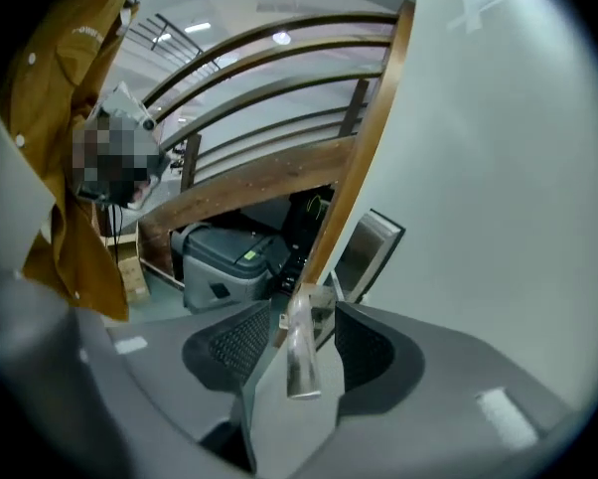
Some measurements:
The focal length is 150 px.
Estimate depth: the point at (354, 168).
49.5 cm
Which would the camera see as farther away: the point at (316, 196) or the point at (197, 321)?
the point at (316, 196)
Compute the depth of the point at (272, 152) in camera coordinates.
179.8 cm
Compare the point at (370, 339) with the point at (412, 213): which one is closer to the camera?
the point at (370, 339)
